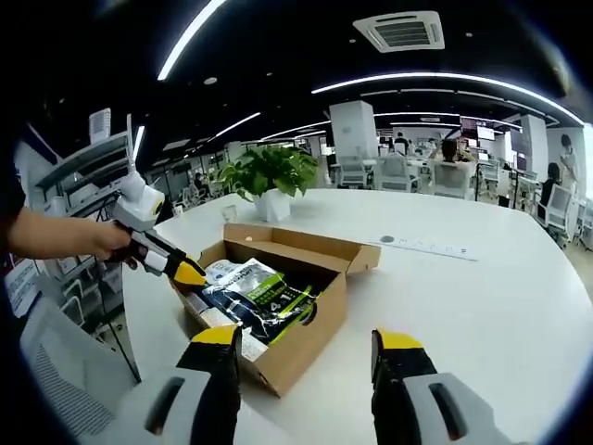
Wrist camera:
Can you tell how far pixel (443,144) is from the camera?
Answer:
154.6 cm.
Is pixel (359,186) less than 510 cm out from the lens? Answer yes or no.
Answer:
Yes.
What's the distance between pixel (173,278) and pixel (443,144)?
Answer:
239.5 cm.
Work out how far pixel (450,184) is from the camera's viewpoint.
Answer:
163.9 cm.
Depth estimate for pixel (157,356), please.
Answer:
21.4 cm.
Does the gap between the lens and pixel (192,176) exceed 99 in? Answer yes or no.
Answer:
Yes.
